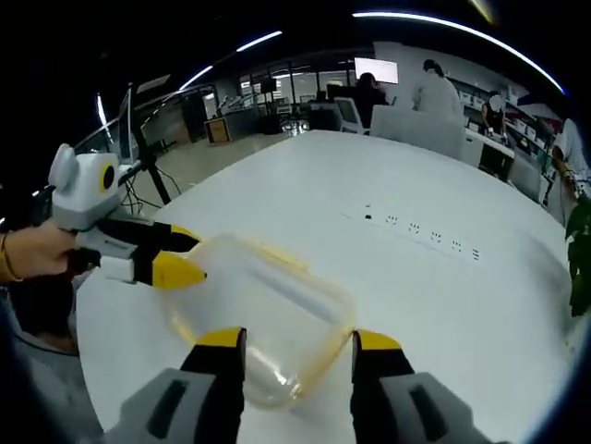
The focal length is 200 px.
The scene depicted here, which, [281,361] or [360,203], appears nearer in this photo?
[281,361]

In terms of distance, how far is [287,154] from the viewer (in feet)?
2.045

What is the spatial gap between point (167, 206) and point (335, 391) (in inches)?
22.31

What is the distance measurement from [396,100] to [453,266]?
4.349 m

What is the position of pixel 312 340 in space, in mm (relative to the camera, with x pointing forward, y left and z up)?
(182, -16, -108)

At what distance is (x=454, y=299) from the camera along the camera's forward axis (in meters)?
0.182

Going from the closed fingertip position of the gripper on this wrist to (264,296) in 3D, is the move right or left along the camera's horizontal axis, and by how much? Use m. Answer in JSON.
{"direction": "left", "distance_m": 0.051}

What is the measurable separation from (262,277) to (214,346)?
0.554 ft

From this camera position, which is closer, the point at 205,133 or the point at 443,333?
the point at 443,333

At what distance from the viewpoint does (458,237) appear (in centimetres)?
26.0

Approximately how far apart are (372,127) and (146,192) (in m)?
3.249

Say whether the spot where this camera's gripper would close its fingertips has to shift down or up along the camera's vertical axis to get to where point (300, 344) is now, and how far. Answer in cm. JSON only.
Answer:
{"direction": "down", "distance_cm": 5.7}

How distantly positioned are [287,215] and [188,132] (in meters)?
6.125

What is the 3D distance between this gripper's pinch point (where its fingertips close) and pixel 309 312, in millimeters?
86

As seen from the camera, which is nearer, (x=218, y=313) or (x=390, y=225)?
(x=218, y=313)

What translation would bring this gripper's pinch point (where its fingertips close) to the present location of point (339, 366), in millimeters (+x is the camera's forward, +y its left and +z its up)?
(29, -30, -72)

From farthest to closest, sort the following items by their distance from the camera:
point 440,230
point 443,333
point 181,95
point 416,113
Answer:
point 181,95 → point 416,113 → point 440,230 → point 443,333

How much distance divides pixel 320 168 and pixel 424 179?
0.947 ft

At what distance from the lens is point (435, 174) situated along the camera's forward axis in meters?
0.448

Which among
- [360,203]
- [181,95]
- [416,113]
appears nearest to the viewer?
[360,203]

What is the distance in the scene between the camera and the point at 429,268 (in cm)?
22.6

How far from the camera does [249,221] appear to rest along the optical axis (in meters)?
0.350

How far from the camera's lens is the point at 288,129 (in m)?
4.140

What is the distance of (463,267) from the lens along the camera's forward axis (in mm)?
213

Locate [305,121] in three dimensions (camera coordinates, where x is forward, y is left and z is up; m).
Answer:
(4.049, -0.197, 2.739)

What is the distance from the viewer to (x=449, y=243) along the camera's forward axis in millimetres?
253

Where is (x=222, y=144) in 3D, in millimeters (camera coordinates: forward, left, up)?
(4058, 1801, 2211)
